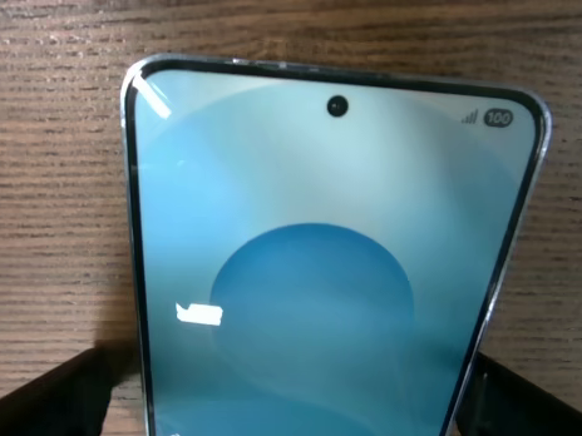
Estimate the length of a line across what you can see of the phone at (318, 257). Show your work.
Real size ≈ 7.5 cm
Endpoints: (131, 250), (505, 264)
Apparent size = √((505 - 131)² + (264 - 250)²) = 374 px
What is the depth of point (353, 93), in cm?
6.8
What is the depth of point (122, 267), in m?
0.088
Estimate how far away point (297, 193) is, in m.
0.074
